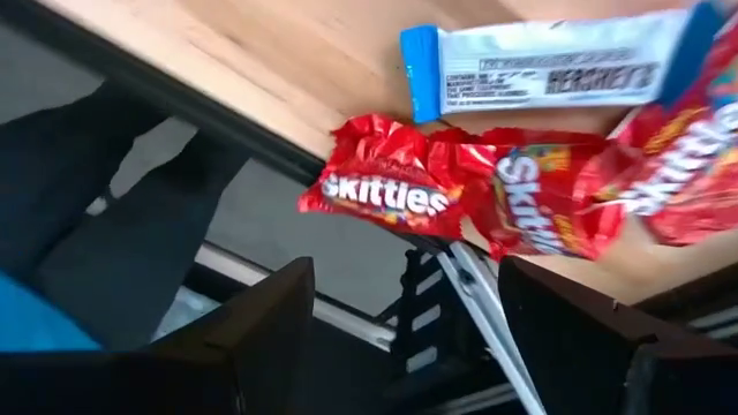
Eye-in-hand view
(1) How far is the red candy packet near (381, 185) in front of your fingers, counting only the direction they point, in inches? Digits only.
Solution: 2
